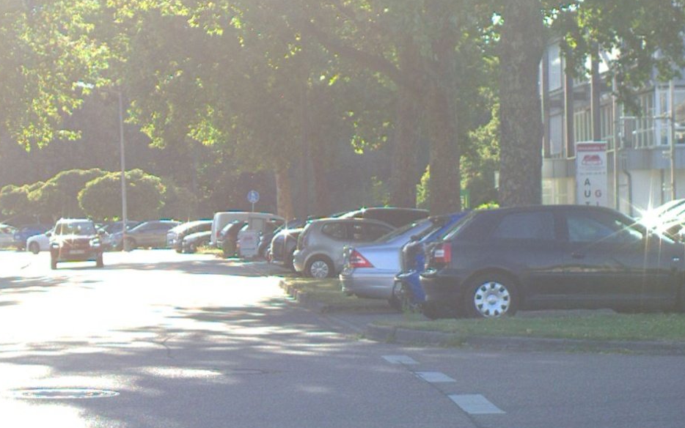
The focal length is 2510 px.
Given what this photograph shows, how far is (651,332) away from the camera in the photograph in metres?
27.0

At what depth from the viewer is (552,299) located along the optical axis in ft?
96.5

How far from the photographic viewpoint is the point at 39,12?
7941 centimetres

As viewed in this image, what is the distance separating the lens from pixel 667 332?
26.7 meters

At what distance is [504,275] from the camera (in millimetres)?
29287

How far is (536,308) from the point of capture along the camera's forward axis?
96.6ft

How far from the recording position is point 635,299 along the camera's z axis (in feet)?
96.5
